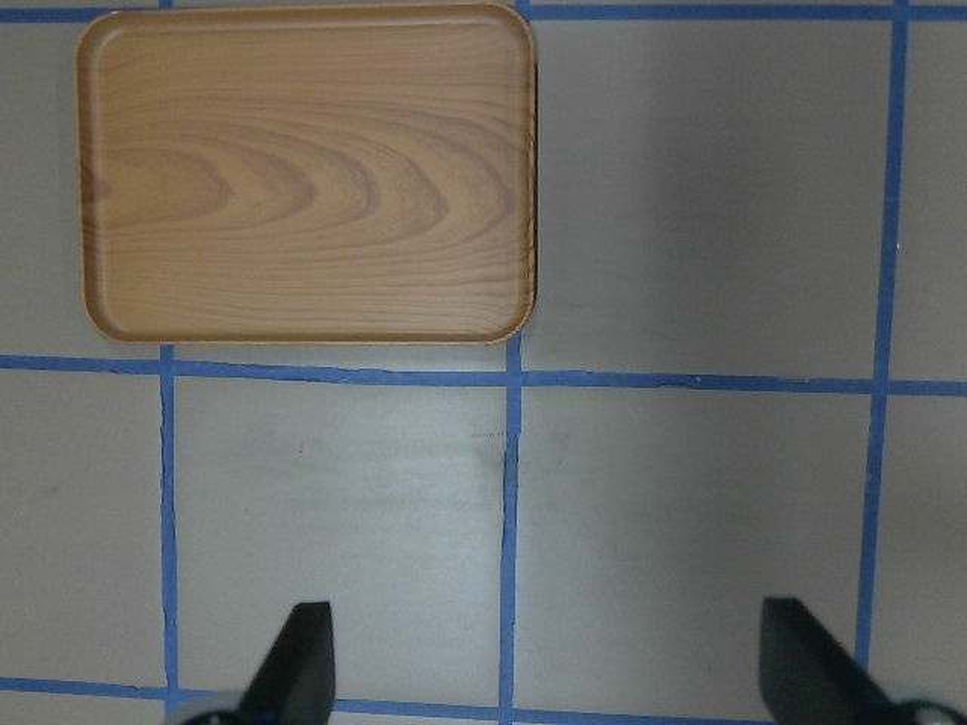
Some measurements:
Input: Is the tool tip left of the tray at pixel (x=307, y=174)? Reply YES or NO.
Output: NO
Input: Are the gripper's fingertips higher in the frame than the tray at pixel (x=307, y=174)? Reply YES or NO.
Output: NO.
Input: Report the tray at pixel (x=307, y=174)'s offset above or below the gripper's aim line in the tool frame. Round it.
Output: 15 centimetres up.
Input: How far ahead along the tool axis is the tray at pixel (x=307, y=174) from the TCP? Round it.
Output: 33 centimetres forward.
